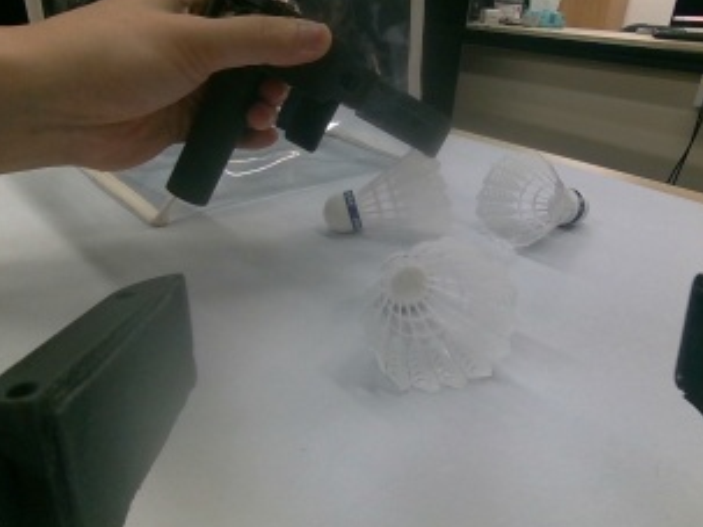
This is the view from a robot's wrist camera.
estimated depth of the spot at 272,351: 22.4 centimetres
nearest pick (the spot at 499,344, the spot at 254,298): the spot at 499,344
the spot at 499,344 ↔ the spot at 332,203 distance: 16.4 centimetres
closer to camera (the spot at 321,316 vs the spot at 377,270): the spot at 321,316
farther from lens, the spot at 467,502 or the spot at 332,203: the spot at 332,203
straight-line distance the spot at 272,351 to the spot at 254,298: 4.6 centimetres
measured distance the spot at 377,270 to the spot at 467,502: 15.3 centimetres
